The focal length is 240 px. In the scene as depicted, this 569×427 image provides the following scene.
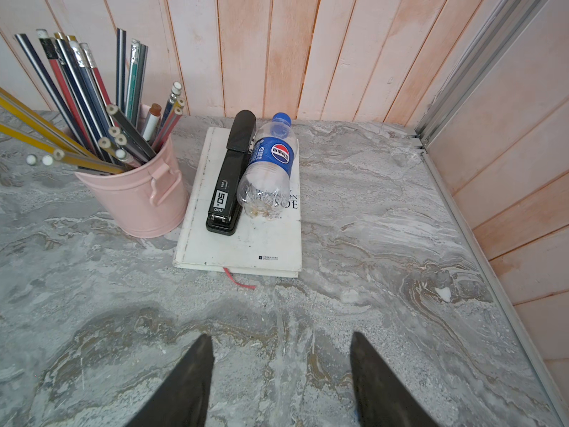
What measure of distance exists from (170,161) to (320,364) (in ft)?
0.851

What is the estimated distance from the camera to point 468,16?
36.8 centimetres

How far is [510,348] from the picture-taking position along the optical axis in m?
0.297

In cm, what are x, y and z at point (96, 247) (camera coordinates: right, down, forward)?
(-22.9, 3.9, 28.9)

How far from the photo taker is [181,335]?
0.838 feet

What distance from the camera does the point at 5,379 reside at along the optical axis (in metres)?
0.217

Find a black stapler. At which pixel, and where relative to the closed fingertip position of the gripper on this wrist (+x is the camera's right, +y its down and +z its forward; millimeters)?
(230, 174), offset (-66, -94, 194)

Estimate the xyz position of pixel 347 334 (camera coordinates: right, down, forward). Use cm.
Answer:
(7.3, 13.1, 27.9)

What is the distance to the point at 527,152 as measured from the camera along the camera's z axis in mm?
354

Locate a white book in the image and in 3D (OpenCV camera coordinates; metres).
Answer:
[251,244], at (-0.042, 0.036, 0.298)

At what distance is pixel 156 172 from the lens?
231 millimetres

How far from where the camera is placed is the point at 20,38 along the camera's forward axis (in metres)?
0.183

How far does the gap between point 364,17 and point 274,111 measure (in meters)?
0.196

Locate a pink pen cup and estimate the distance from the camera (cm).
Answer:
[140,200], 24.5 cm

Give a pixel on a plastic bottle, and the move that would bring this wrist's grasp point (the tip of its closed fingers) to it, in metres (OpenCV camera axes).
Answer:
[270,167], offset (-0.018, -0.102, 0.192)

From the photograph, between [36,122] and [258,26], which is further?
[258,26]

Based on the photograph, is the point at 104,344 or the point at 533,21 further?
the point at 533,21

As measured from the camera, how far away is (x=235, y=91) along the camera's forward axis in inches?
16.48

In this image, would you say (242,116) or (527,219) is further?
(527,219)

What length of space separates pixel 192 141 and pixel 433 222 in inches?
16.19

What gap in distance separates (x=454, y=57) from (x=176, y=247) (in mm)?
531
